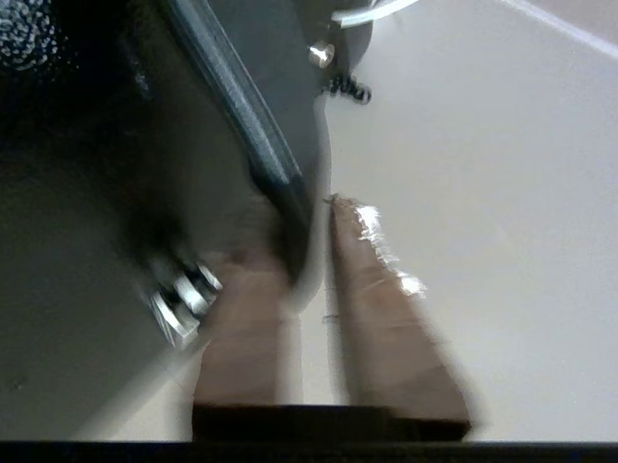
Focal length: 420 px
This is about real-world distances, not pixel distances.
d(pixel (400,97), pixel (440,33)) ... 3.1 in
pixel (387,45) range from camera ... 17.8 in
point-to-point distance pixel (470,113)–pixel (371,74) ... 4.3 in
distance between pixel (409,29) and pixel (509,66) ... 4.2 in
pixel (509,66) depth from viewpoint ... 16.7 in
pixel (371,74) range from camera ... 17.8 in
distance camera to pixel (470,113) ... 16.7 in
